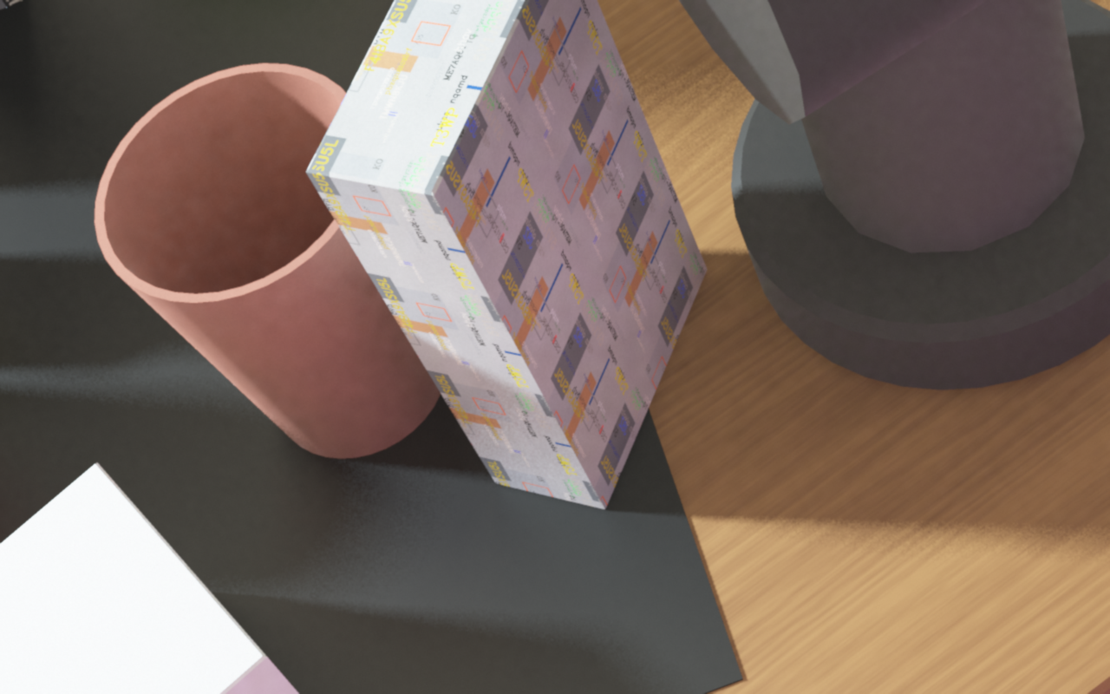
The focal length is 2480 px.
the cup at column 244, row 222 distance from lens ... 31.1 in
distance from the cup at column 244, row 222 to the spot at pixel column 529, row 389 ... 5.3 in
nearest to cam (the spot at pixel column 381, row 54|the spot at pixel column 446, row 581) ... the spot at pixel column 381, row 54
more distant: the spot at pixel column 297, row 195 or the box at column 517, row 229 ... the spot at pixel column 297, row 195
measured distance the box at column 517, row 229 to the spot at pixel column 297, row 195 ... 5.4 in
